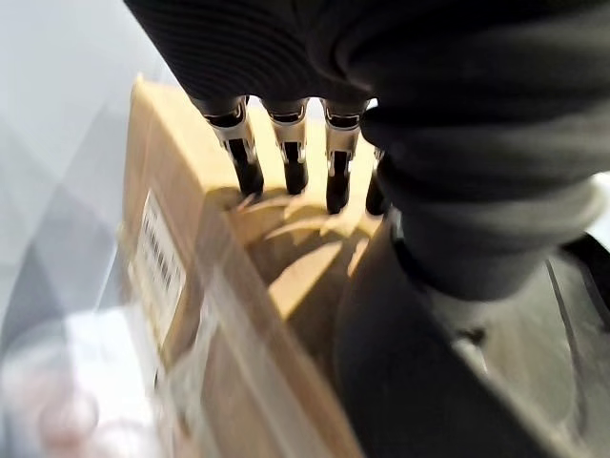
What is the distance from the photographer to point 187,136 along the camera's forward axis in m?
0.161

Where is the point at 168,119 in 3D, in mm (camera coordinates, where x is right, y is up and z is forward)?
(-80, 70, 166)

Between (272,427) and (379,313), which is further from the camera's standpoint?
(272,427)

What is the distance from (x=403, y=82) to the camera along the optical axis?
52mm

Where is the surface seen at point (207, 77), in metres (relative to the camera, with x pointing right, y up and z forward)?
(-0.029, 0.046, 0.082)

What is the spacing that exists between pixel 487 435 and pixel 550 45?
0.212 ft

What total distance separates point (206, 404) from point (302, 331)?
0.076 m

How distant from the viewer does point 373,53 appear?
5.2 centimetres

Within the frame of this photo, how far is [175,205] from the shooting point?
16.1cm

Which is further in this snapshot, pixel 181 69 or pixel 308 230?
pixel 308 230

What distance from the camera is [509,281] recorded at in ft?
0.229

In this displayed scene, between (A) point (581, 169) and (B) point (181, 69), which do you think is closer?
(A) point (581, 169)

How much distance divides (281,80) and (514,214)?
0.065m

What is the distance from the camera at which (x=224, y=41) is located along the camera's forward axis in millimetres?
68

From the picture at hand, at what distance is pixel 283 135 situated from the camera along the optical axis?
0.411 feet

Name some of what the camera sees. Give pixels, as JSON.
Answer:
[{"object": "carton", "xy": [181, 239]}]

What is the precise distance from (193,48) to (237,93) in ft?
0.066

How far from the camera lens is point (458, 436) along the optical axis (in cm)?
6.0
